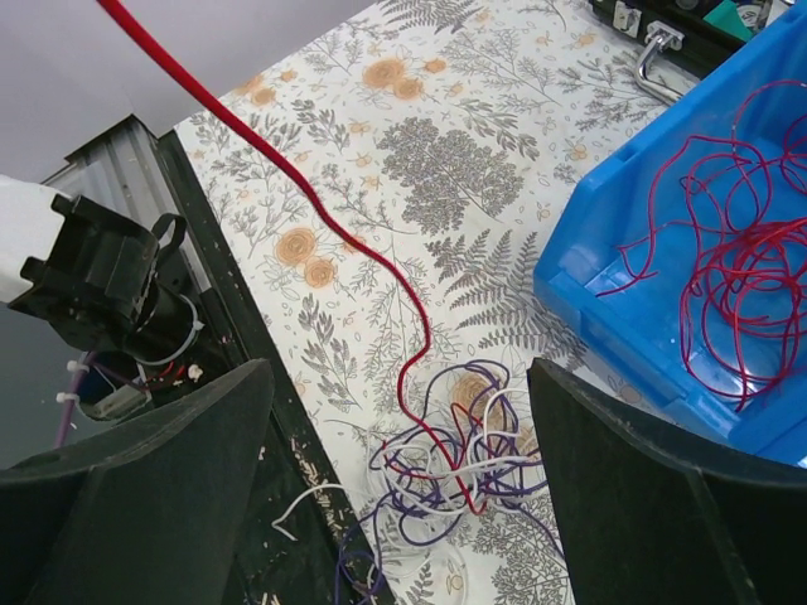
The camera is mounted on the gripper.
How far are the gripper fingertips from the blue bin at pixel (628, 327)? 191 millimeters
